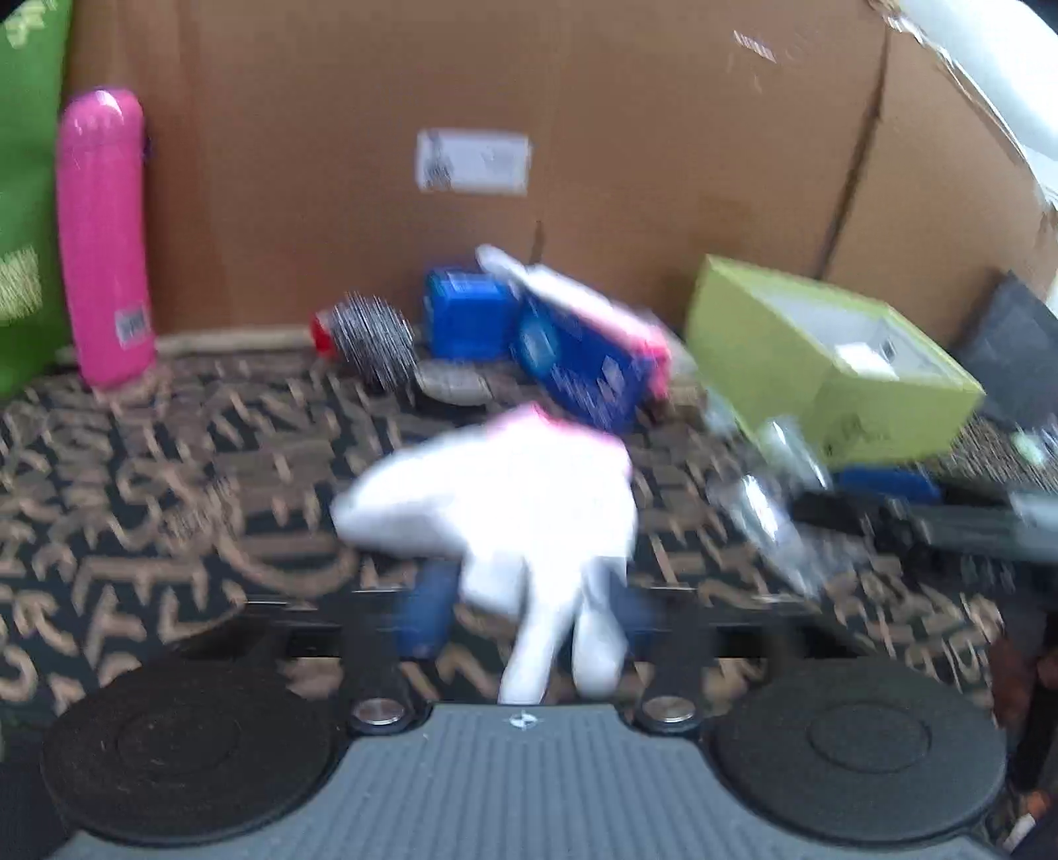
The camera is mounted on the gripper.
Swinging the camera left or right: which one points it more away from the green box located at (780, 344)?
Answer:
left
If a curtain were drawn across the photo starting from the right edge, would the green box located at (780, 344) be hidden before the centre is?
Answer:
yes
